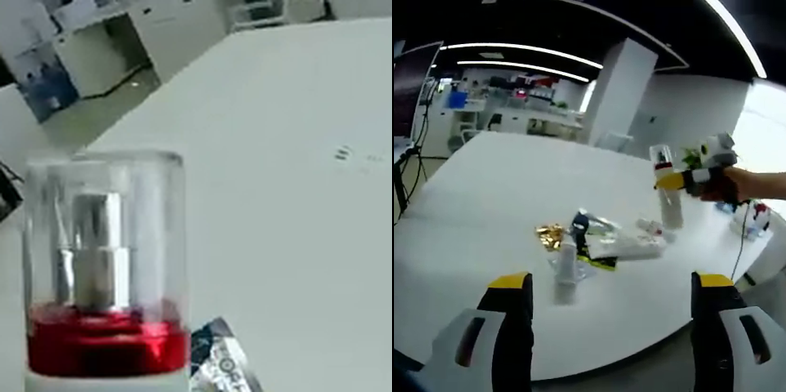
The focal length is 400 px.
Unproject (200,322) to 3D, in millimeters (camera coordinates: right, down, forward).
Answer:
(5, 106, 324)

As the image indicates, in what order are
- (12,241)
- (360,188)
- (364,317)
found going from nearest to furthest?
(364,317), (360,188), (12,241)

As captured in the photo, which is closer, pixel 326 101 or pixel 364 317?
pixel 364 317

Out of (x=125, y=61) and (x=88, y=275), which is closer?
(x=88, y=275)

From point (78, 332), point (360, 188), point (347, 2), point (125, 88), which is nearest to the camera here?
point (78, 332)

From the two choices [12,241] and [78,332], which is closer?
[78,332]

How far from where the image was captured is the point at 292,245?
36.2cm

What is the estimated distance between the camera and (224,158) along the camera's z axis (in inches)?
20.90

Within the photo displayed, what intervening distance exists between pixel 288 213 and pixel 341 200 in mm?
57

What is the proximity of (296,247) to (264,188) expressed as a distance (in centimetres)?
10.6

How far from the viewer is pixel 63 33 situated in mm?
3363

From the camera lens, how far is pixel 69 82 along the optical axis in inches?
152.44

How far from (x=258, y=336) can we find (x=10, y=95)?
206.8 cm

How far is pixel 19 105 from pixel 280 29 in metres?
1.569

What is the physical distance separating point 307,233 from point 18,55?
4.347 meters

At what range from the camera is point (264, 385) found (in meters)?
0.259

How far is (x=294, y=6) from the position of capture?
2.795 meters

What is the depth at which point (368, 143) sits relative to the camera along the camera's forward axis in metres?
0.447

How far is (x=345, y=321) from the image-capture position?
279mm

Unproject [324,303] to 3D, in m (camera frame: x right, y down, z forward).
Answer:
(0.105, 0.082, 0.299)

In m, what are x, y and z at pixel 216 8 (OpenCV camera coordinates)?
(0.181, -1.210, 2.388)

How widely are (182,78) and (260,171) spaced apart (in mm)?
483

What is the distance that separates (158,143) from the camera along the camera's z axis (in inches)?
25.20
